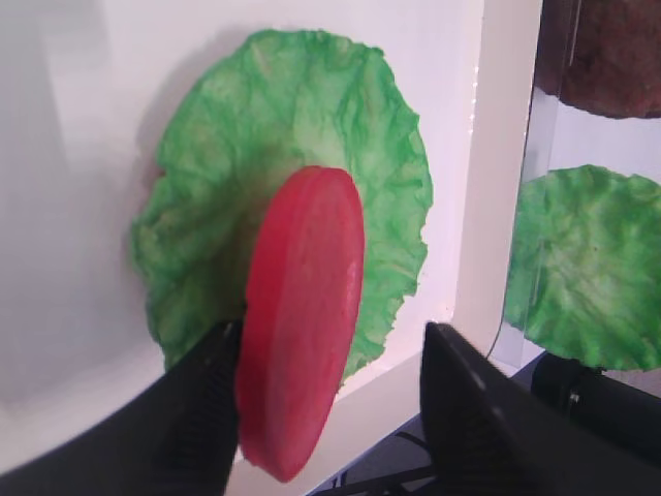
depth check: pixel (573, 192) beyond the flat round red tomato slice seen at (300, 320)?
yep

Which has the larger depth value, pixel (355, 144) or pixel (513, 256)?
pixel (513, 256)

By what amount is pixel (340, 253) deeper than pixel (220, 380) (cm)? A rough figure will do.
approx. 4 cm

Please tell me the depth of pixel (151, 73) as seen from the camera. Report lengths in cm. A rough figure will do.
approx. 14 cm

Tell me how far into the scene pixel (341, 297) sits, measured from the camera. Report lengths in cm. A rough figure will do.
approx. 14 cm

Let me check the distance from pixel (513, 256) to pixel (340, 253). Report lengths in cm. A rough figure will do.
approx. 18 cm

